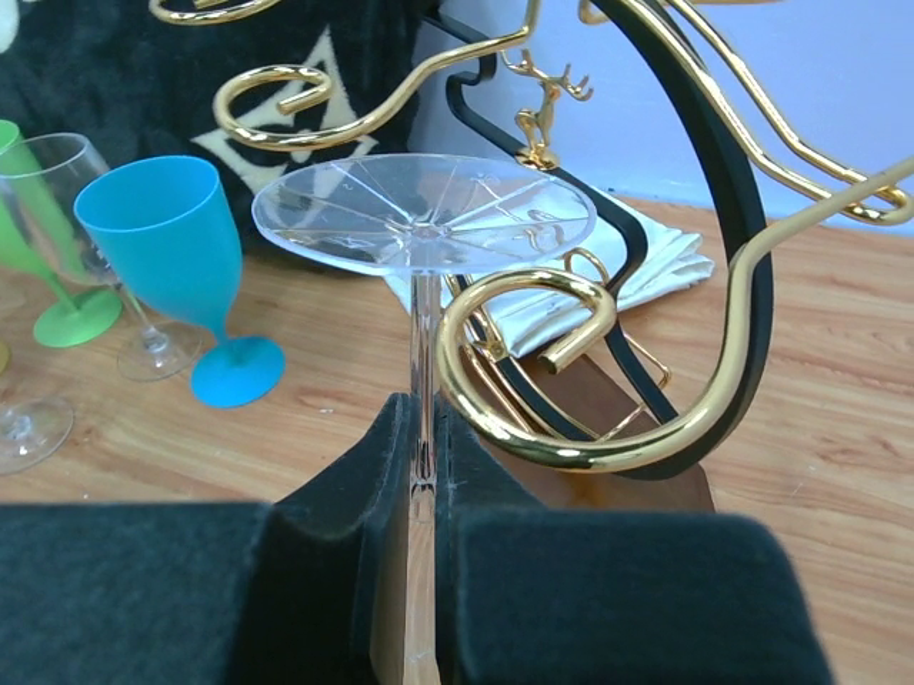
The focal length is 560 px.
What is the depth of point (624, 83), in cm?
55.3
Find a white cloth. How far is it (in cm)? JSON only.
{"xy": [531, 317], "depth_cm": 41.4}
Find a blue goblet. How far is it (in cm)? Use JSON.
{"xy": [189, 227], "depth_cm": 31.4}
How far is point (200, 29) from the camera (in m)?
0.399
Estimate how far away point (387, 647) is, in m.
0.071
